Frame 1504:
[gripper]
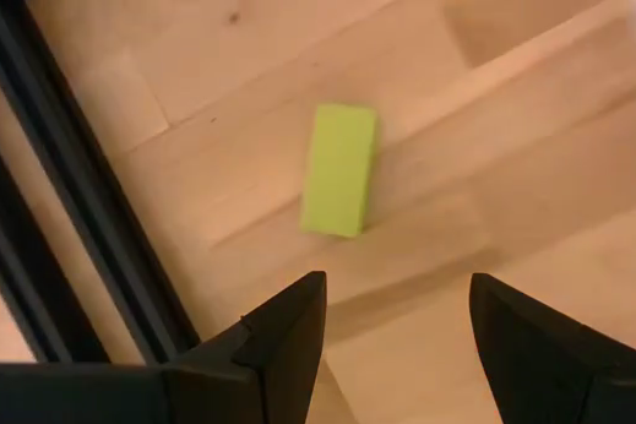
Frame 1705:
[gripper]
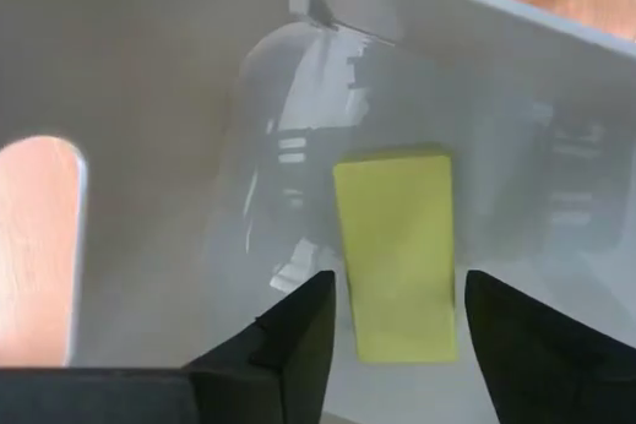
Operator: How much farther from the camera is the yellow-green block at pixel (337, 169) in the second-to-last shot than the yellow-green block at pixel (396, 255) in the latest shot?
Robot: 89 mm
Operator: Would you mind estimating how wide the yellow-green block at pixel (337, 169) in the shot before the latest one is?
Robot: about 31 mm
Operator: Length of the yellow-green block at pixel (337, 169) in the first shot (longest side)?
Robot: about 63 mm
